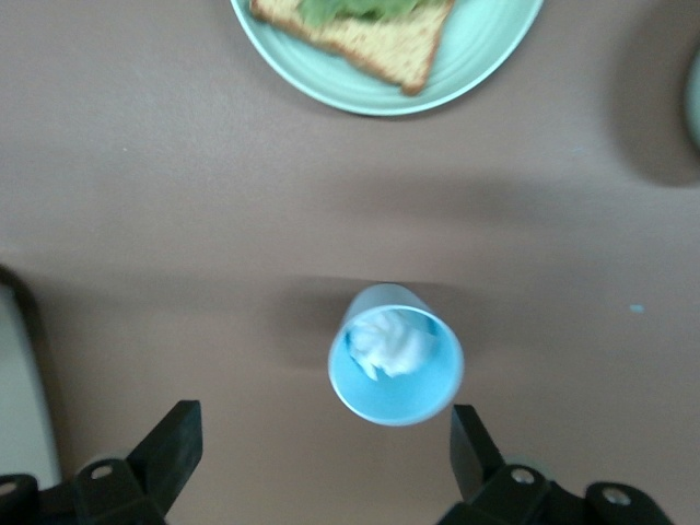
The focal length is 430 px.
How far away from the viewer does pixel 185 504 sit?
36.9 cm

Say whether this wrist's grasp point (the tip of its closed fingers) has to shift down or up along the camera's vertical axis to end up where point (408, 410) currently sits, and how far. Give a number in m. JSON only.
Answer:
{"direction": "down", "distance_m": 0.028}

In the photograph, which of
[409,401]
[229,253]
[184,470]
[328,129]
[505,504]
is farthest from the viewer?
[229,253]

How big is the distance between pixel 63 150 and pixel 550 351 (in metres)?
0.392

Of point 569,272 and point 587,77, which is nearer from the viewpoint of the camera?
point 587,77

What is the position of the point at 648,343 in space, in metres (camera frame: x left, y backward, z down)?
(-0.233, -0.332, 0.061)

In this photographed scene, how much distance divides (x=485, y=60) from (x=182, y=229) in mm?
237

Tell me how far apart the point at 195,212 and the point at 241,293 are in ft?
0.224

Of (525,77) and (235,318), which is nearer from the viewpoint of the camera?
(525,77)

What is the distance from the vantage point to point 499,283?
0.321 metres

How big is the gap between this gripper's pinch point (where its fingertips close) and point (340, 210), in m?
0.176

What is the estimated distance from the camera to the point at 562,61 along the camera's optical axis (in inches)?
11.12

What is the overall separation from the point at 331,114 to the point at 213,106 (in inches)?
3.20

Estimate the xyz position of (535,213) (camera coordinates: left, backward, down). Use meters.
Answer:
(-0.132, -0.308, -0.039)

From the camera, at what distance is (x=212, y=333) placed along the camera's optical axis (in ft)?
1.083

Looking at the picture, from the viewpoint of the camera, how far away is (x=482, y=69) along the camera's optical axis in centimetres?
26.5

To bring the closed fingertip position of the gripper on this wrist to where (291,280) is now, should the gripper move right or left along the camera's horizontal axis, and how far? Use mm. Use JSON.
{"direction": "left", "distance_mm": 36}

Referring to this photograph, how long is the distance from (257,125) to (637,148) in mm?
267

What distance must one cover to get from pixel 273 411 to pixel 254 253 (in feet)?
0.437

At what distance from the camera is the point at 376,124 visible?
293 mm

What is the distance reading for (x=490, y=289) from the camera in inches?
12.66

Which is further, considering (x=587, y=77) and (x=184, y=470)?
(x=587, y=77)

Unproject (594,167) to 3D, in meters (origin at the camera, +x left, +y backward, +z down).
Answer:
(-0.172, -0.299, -0.071)

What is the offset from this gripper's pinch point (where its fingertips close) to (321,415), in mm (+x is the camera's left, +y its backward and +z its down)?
(16, -183, 59)

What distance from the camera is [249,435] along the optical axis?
35.2 centimetres

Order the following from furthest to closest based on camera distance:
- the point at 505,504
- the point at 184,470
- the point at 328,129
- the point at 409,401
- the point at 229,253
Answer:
1. the point at 229,253
2. the point at 328,129
3. the point at 409,401
4. the point at 184,470
5. the point at 505,504

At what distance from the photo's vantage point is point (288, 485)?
36.4 centimetres
